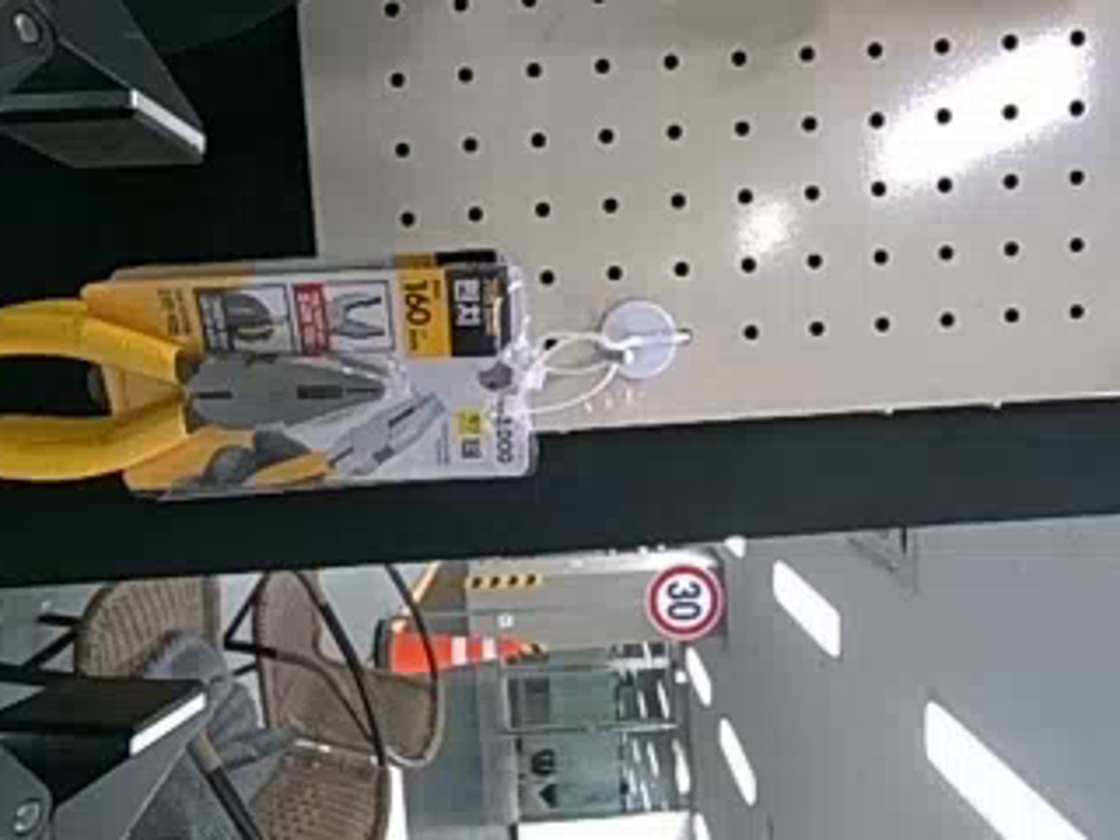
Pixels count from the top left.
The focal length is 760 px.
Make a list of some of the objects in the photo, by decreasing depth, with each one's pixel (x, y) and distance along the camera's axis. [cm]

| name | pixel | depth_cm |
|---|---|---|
| ceiling light | [743, 775] | 486.6 |
| round speed limit sign | [687, 603] | 478.8 |
| ceiling light | [792, 593] | 449.1 |
| ceiling light | [995, 792] | 268.4 |
| brown wicker chair | [302, 687] | 172.6 |

